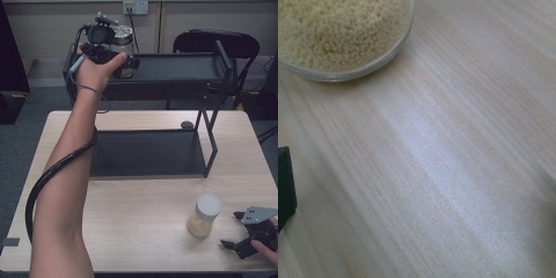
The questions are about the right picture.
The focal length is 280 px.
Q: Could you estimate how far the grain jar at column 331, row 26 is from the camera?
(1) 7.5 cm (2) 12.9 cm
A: (2) 12.9 cm
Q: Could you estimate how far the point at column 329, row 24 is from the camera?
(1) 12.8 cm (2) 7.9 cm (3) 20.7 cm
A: (1) 12.8 cm
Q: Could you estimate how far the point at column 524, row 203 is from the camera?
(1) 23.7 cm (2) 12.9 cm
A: (2) 12.9 cm
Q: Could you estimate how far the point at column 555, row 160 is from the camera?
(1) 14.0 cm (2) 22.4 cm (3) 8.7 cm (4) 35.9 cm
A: (1) 14.0 cm
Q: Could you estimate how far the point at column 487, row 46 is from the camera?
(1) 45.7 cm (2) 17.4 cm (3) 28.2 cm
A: (2) 17.4 cm
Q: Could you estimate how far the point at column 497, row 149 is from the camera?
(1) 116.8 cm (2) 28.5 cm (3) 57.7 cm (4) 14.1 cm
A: (4) 14.1 cm
